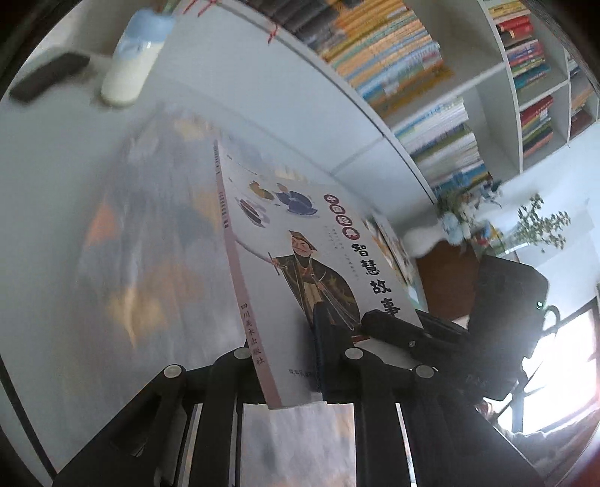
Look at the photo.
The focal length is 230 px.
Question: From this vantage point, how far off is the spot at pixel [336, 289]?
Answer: 15.2 centimeters.

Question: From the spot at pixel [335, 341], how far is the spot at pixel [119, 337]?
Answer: 16.3 centimeters.

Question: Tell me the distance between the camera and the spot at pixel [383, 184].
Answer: 60.4 centimeters.

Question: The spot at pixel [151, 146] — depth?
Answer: 22.9 centimeters.

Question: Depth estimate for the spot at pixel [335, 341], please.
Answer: 9.3 centimeters.

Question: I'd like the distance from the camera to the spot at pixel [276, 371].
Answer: 8.0 centimeters.

